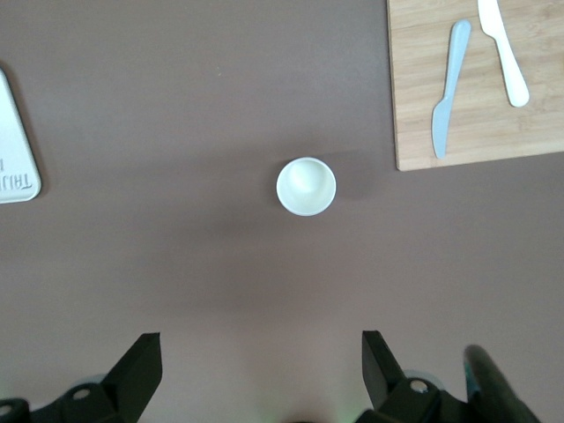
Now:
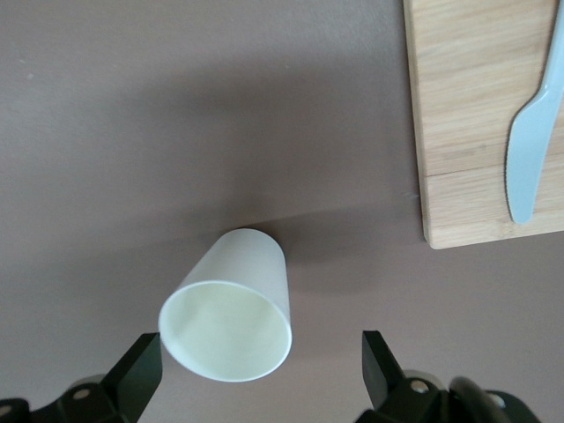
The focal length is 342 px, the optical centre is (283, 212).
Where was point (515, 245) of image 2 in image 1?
[440, 173]
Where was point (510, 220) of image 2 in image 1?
[435, 157]
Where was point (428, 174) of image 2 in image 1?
[398, 132]
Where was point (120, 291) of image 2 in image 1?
[235, 190]
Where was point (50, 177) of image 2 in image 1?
[215, 124]
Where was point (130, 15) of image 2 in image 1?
[274, 53]
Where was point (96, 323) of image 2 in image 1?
[216, 211]
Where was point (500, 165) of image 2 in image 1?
[429, 129]
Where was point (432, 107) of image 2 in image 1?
[400, 101]
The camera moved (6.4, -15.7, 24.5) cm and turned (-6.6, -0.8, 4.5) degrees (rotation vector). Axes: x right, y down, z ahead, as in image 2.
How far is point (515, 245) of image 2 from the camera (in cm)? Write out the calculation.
Same point in image 1: (440, 173)
Lens distortion: small
With the camera's turn undone = (440, 173) rotated by (6.6, 0.8, -4.5) degrees = (444, 119)
Parallax in y = 119 - 245 = -126 px
Pixels from centre = 119 - 212 = -93 px
Depth = (focal length * move down - pixels from centre * move ahead) / parallax = (342 * (-15.7) - (-93) * 24.5) / (-126) = (-5369.4 - (-2278.5)) / (-126) = -3090.9 / (-126) = 24.5 cm
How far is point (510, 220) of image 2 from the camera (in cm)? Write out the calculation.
Same point in image 1: (435, 157)
Lens distortion: small
With the camera's turn undone = (435, 157) rotated by (6.6, 0.8, -4.5) degrees = (439, 103)
Parallax in y = 103 - 220 = -117 px
Pixels from centre = 103 - 212 = -109 px
Depth = (focal length * move down - pixels from centre * move ahead) / parallax = (342 * (-15.7) - (-109) * 24.5) / (-117) = (-5369.4 - (-2670.5)) / (-117) = -2698.9 / (-117) = 23.1 cm
